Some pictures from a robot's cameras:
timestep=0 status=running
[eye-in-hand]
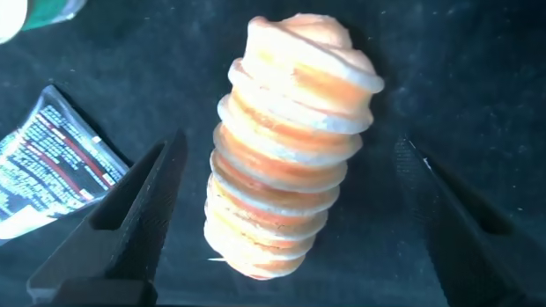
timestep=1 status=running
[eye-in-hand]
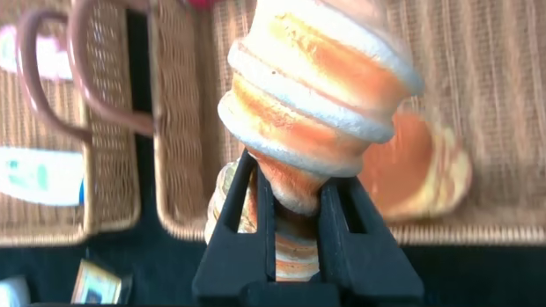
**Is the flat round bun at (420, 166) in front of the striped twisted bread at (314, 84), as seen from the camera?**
Nope.

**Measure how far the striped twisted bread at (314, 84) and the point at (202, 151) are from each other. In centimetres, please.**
approx 22.8 centimetres

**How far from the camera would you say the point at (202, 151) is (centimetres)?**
It's 29.2 centimetres away.

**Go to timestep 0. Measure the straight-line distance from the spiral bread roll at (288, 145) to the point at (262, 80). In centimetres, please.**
~2.6 centimetres

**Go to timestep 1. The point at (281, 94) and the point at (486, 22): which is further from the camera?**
My answer is the point at (486, 22).

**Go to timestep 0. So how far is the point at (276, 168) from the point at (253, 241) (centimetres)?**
About 4.4 centimetres.

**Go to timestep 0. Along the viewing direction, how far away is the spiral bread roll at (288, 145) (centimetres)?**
The camera is 10.8 centimetres from the spiral bread roll at (288, 145).

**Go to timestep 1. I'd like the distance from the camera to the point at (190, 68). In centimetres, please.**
I'd say 28.6 centimetres.

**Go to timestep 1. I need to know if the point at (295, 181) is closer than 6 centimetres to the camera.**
Nope.

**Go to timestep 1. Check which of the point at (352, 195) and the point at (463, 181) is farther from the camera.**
Probably the point at (463, 181).

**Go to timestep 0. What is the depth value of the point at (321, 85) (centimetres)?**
Approximately 9.9 centimetres.

